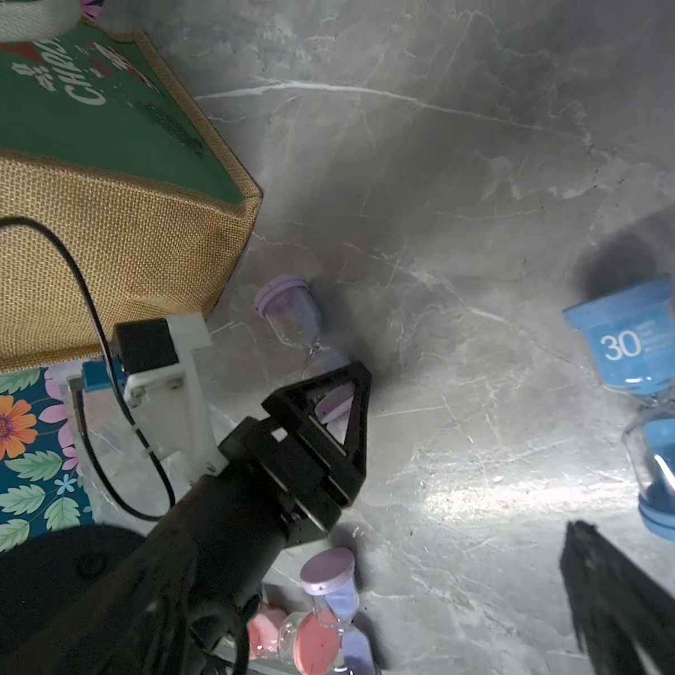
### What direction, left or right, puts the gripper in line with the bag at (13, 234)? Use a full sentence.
From the hand's current position, the bag at (13, 234) is to the left.

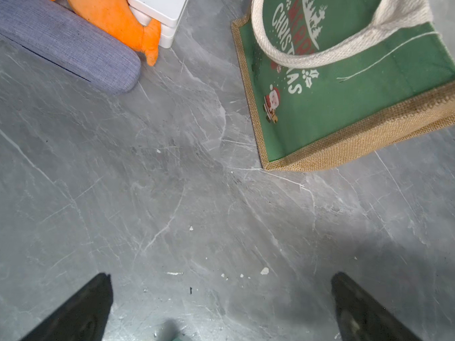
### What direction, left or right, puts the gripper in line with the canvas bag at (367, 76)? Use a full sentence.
From the hand's current position, the canvas bag at (367, 76) is to the right.

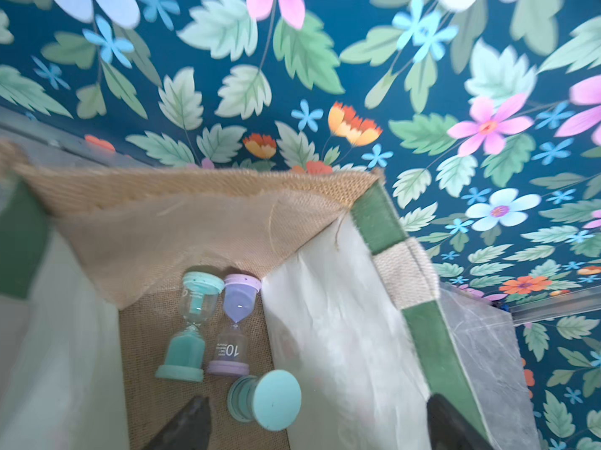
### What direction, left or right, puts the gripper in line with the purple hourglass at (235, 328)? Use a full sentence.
From the hand's current position, the purple hourglass at (235, 328) is to the left.

